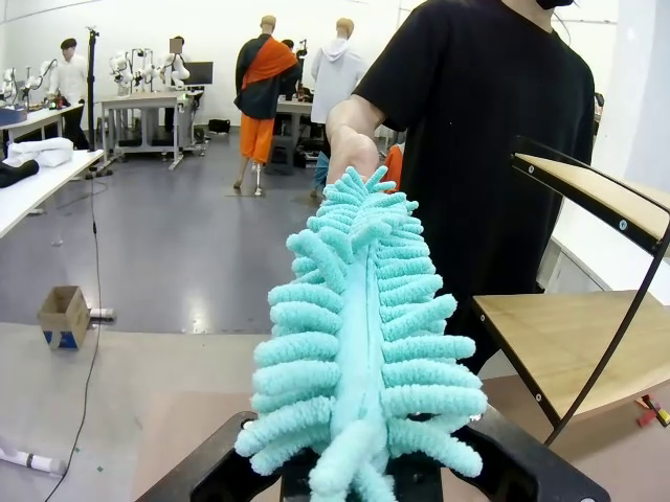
how far between pixel <361, 417> and pixel <40, 226>
Answer in metres.
=> 3.64 m.
What distance separates pixel <101, 250> from the camera (metres)?
=> 2.37 m.
From this vantage point, how far off is pixel <361, 417> (metres)?
=> 0.08 m.
pixel <191, 33> or pixel <288, 63> nearer to camera
=> Pixel <288, 63>.
the depth at pixel <560, 450> (metres)?
=> 0.43 m.
How much is the distance from pixel <288, 63> to pixel <191, 33> (metres)?
=> 2.71 m.
distance camera pixel <40, 226>
Answer in metres.
=> 2.54 m.
Let me know the depth of pixel <325, 91>. Answer in metres.
=> 2.89 m.
